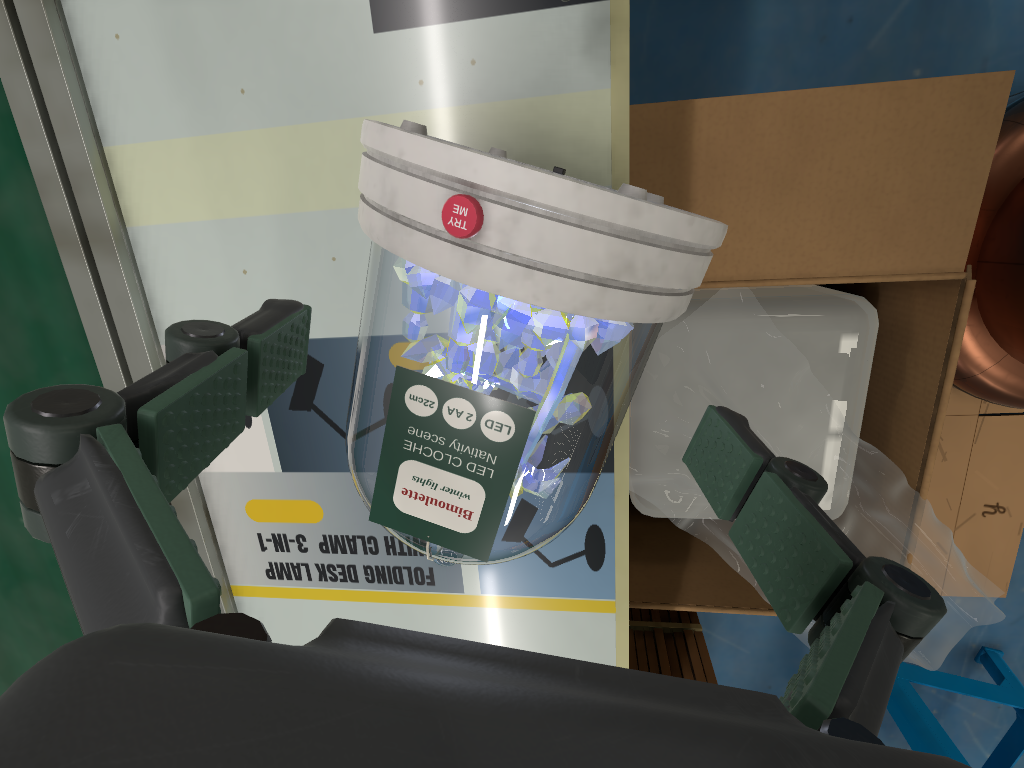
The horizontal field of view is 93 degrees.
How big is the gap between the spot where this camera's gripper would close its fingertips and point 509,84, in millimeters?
187

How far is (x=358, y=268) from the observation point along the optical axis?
305 mm

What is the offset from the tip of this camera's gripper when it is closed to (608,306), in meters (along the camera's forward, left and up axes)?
(-0.013, -0.032, 0.026)

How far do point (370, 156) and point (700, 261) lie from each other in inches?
4.78

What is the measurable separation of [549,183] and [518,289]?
3.2 centimetres

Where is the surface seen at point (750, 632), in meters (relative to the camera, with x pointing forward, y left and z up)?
(1.224, -0.599, -0.624)

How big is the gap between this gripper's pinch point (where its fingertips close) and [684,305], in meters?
0.07

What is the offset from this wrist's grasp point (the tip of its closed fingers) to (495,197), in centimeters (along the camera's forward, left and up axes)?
(-2.8, 0.4, 5.6)

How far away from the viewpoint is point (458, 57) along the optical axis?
0.26 metres

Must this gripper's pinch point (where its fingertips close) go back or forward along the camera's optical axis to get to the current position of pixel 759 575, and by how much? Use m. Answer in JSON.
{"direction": "back", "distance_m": 0.041}

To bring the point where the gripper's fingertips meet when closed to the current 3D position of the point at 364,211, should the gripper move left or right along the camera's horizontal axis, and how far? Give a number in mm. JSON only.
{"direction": "left", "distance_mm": 53}

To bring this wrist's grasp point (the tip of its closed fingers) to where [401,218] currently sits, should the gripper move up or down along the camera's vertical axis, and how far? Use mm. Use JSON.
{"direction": "up", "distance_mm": 56}

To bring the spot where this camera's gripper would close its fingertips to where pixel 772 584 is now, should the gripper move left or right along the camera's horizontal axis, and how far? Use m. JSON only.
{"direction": "right", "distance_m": 0.067}

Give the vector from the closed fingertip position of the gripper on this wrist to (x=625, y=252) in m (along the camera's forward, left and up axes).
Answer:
(-0.022, -0.035, 0.041)

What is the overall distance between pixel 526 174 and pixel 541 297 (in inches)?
1.40

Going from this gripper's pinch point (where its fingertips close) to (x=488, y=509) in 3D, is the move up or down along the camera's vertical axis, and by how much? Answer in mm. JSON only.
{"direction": "down", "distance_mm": 47}

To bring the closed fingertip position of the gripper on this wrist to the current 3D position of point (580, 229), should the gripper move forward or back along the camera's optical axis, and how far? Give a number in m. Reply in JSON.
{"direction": "back", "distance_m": 0.028}

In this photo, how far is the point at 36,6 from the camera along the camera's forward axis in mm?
274

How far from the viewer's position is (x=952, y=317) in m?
0.46

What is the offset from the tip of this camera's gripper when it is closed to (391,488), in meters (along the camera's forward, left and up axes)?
(0.023, 0.047, -0.040)
